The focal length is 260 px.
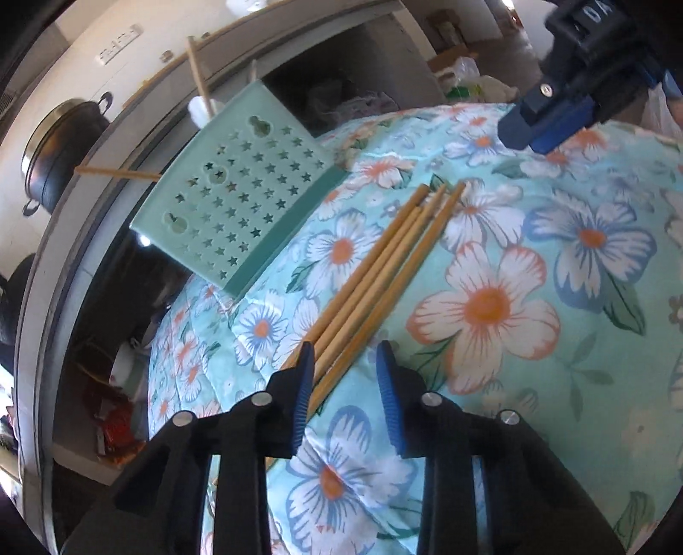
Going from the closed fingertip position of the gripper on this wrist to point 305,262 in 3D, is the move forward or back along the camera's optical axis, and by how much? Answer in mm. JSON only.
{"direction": "forward", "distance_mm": 66}

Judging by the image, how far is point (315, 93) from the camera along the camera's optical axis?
0.574 meters

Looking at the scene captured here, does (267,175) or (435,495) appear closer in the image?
(435,495)

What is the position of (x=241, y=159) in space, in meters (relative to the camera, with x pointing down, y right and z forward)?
(-0.117, -0.091, 0.208)

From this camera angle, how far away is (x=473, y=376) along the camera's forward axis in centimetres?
9.2

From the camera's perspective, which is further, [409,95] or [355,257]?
[409,95]

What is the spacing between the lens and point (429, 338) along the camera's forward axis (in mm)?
115

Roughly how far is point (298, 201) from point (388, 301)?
0.162m

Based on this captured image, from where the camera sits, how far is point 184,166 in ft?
0.607

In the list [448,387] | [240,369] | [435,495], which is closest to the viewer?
[435,495]

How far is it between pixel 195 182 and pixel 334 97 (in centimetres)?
58.6

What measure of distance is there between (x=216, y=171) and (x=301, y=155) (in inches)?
3.26

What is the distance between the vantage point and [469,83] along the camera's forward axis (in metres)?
0.580

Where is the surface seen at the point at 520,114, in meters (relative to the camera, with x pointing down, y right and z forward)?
(-0.079, 0.081, 0.079)

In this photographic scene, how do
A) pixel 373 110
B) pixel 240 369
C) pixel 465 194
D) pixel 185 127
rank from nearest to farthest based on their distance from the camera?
pixel 465 194 → pixel 240 369 → pixel 185 127 → pixel 373 110

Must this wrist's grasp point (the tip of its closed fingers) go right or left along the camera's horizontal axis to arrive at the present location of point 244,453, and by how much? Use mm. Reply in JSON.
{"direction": "left", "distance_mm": 25}

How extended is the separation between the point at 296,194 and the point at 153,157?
0.278m

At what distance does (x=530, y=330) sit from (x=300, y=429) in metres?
0.094

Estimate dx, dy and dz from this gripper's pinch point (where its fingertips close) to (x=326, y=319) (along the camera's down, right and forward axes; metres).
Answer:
(-0.016, -0.009, 0.024)

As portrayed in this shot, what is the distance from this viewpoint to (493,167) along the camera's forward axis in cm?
14.6

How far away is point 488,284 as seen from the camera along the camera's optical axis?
0.108 meters

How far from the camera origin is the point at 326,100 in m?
0.583

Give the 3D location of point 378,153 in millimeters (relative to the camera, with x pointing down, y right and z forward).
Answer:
(-140, 39, 248)

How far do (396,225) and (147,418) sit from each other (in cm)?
76.2

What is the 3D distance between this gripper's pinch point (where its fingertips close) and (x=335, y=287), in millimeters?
50

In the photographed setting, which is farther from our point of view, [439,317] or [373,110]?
[373,110]

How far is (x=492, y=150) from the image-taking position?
0.156 meters
